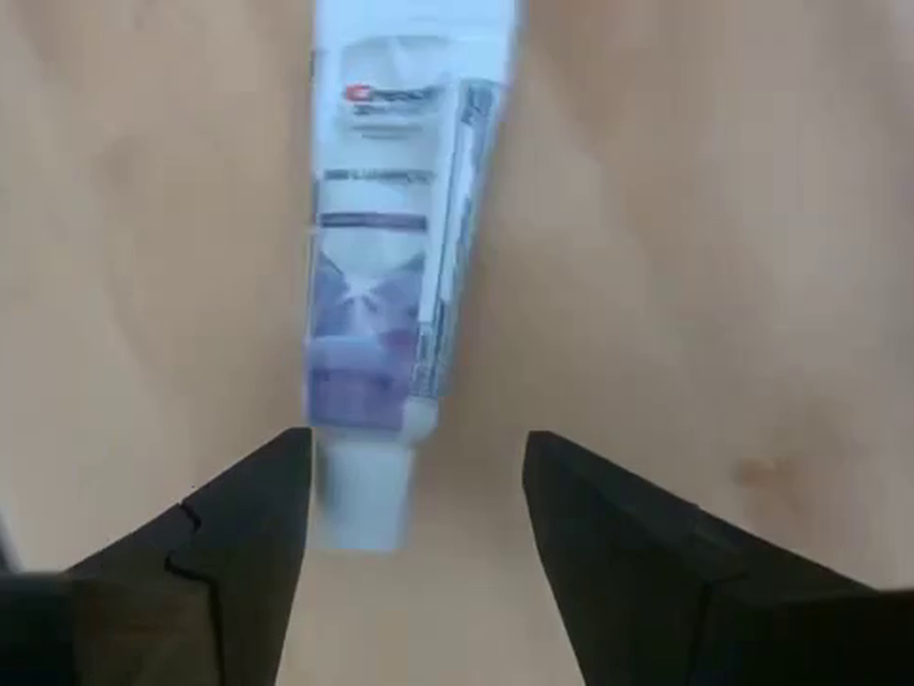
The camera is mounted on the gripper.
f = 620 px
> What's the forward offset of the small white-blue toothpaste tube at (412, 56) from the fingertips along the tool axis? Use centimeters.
Something like 0.6 cm.
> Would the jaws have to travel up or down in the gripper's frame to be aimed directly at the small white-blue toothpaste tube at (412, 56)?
Move up.
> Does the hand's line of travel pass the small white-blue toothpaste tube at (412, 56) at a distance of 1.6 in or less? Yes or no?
No
